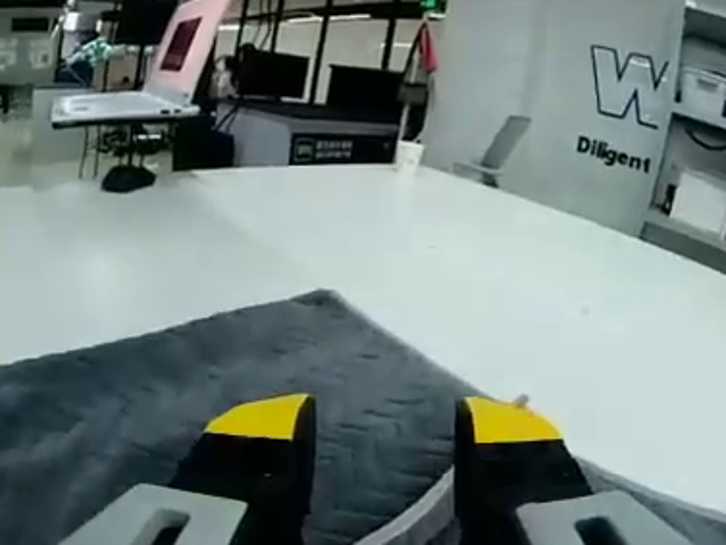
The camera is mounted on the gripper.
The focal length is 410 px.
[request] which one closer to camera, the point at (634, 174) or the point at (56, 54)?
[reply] The point at (634, 174).
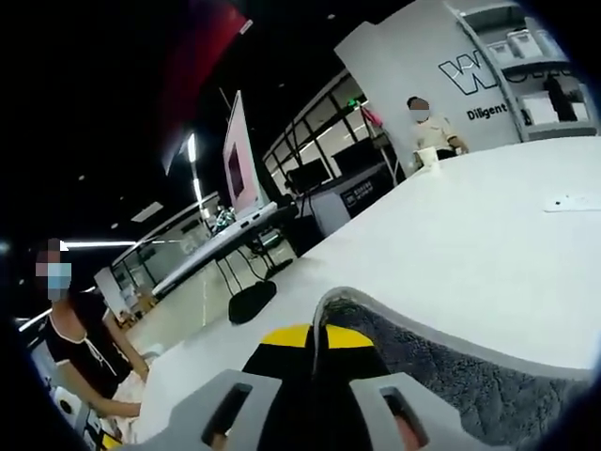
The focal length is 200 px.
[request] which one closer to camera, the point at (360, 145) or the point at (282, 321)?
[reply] The point at (282, 321).
